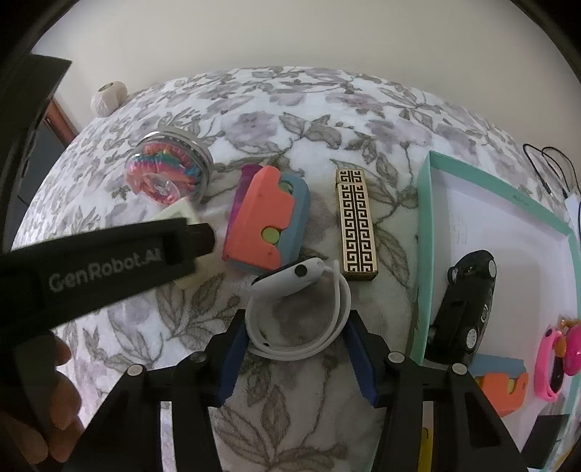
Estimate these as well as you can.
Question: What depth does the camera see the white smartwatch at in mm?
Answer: 105 mm

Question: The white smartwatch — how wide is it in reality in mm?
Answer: 56 mm

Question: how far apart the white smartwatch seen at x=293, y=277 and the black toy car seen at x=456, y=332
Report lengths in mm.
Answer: 91 mm

